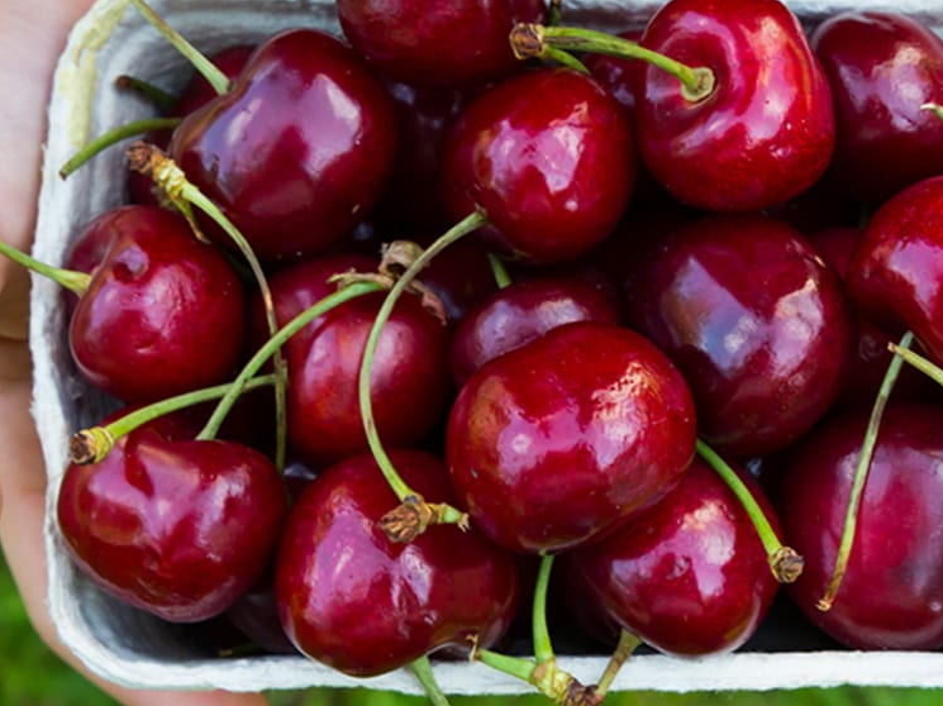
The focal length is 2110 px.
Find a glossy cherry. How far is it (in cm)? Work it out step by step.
Position in the image: (567, 438)
Edges: (457, 499), (680, 373)
Apparent span = sqrt((680 - 457)^2 + (499 - 373)^2) = 256 px
Physical span ≈ 2.7 cm
Depth = focal length * physical span / apparent span = 2110 * 2.7 / 256 = 22.3 cm
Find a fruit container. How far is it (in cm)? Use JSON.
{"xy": [779, 647], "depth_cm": 26.1}
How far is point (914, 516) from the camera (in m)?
0.243
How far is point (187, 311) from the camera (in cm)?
24.0
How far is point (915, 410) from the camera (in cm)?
24.8
